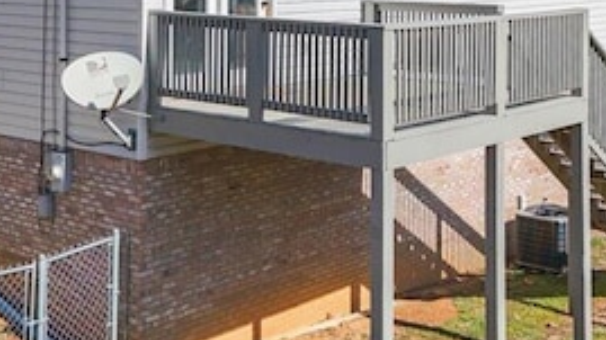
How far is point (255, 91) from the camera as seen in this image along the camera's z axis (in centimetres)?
908

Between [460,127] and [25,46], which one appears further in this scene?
[25,46]

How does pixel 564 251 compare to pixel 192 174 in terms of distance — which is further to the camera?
pixel 564 251

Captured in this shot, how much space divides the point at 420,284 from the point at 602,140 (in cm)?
346

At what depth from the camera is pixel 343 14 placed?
472 inches

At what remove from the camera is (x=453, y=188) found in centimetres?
1391

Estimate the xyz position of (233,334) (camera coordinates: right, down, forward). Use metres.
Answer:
(-0.78, 1.84, 11.24)

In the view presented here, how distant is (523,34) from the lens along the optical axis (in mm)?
9840

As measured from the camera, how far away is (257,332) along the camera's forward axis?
11544mm

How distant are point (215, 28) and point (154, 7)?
0.78 meters

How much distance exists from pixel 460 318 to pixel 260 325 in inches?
107

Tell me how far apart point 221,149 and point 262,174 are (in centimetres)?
67

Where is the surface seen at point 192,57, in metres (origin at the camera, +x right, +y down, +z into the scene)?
(-1.09, -1.11, 9.64)

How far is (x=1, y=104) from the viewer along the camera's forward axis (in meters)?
11.3

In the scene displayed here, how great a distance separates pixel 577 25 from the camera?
34.9 ft

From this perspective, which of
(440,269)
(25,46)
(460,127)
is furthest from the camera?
(440,269)

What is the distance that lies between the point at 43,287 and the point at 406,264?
5.79m

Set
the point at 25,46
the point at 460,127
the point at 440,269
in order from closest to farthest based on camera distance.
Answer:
the point at 460,127 → the point at 25,46 → the point at 440,269

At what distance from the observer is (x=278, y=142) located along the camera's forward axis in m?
8.98

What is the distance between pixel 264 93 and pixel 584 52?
12.9 feet

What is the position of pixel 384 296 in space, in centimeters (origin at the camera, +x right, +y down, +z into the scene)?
(70, 108, 853)

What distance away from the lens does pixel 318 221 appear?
12072 millimetres
